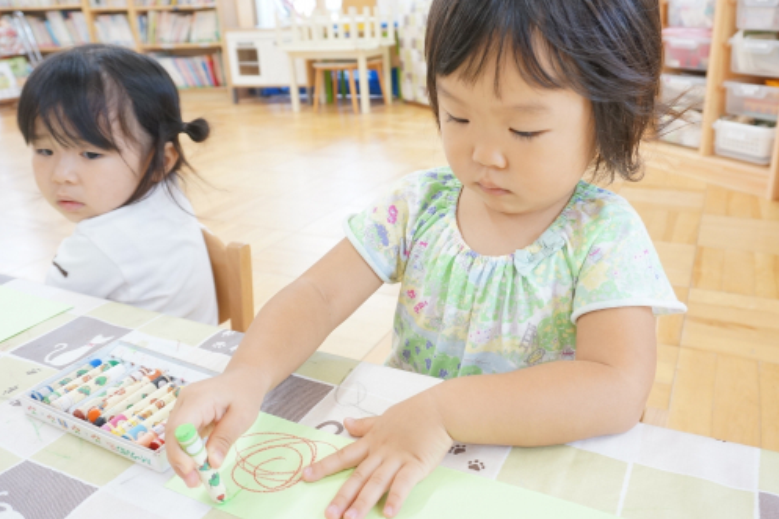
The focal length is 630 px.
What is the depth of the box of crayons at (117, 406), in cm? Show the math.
Edge pixels: (22, 400), (169, 466)
Real span ≈ 11.6 cm
Span in the image = √((169 − 22)² + (466 − 400)²) = 161 px
Distance from the camera = focal length × real span / span in the image = 630 × 11.6 / 161 = 45.4 cm
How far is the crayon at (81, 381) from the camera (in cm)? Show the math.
Edge pixels: (41, 402), (113, 359)
Real span ≈ 6.2 cm
Span in the image = √((113 − 41)² + (402 − 359)²) = 84 px
Distance from the camera = focal length × real span / span in the image = 630 × 6.2 / 84 = 46.5 cm
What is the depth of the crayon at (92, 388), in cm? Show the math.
Edge pixels: (56, 408), (128, 365)
Real span ≈ 6.1 cm
Span in the image = √((128 − 56)² + (408 − 365)²) = 84 px
Distance from the camera = focal length × real span / span in the image = 630 × 6.1 / 84 = 45.8 cm
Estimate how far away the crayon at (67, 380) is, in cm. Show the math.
Edge pixels: (32, 398), (102, 362)
Real span ≈ 5.9 cm
Span in the image = √((102 − 32)² + (398 − 362)²) = 79 px
Distance from the camera = focal length × real span / span in the image = 630 × 5.9 / 79 = 47.1 cm
